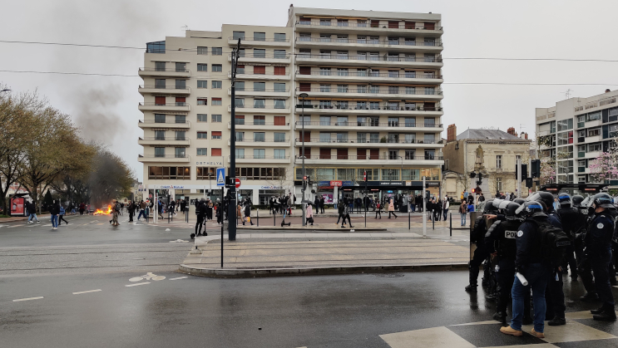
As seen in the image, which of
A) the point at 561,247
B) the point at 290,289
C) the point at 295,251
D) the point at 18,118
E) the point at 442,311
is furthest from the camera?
the point at 18,118

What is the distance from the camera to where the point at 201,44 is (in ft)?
207

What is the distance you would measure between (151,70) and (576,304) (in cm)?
6281

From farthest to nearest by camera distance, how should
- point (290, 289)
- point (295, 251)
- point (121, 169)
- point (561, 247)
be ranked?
point (121, 169), point (295, 251), point (290, 289), point (561, 247)

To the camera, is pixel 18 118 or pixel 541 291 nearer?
pixel 541 291

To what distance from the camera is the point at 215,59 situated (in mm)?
63192

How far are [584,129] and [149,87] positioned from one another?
6472 centimetres

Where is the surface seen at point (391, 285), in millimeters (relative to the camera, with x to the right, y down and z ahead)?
(1533, 2075, 8464)

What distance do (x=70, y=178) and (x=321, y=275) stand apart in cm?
6226

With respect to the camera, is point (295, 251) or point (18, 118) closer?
point (295, 251)

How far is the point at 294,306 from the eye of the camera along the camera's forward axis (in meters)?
6.82

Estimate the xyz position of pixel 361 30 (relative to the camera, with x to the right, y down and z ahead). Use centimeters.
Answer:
(735, -2019, 6410)

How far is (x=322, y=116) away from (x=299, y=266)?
180 feet

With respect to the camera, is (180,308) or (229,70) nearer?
(180,308)

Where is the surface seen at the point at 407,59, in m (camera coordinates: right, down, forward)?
(14.09, -16.48, 65.55)

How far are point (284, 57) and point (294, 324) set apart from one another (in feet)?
200

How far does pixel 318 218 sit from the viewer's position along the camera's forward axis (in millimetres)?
32289

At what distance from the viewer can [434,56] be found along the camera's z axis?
66694mm

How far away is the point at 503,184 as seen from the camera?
65.3 metres

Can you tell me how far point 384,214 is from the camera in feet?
126

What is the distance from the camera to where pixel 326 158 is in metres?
64.1

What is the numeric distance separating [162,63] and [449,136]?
4481cm

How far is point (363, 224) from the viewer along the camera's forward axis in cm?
2524
